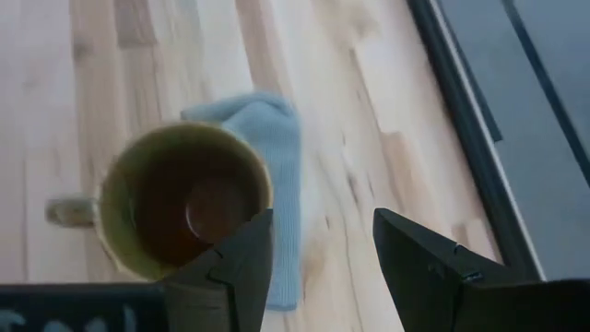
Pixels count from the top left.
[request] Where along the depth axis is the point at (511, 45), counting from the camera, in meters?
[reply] 1.551
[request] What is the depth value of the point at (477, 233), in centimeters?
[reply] 32.6
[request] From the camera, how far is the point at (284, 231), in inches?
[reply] 10.7
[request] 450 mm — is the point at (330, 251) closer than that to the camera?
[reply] yes
